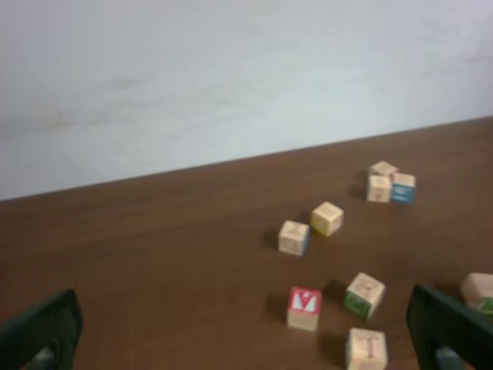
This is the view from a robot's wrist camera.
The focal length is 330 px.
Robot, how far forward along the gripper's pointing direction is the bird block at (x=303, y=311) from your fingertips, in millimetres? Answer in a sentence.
In the pointing direction, the distance still to close between the jaws and the bird block at (x=303, y=311) is 176 millimetres.
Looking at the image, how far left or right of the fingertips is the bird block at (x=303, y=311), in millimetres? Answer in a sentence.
The left/right gap between the gripper fingers and the bird block at (x=303, y=311) measures 59 millimetres to the right.
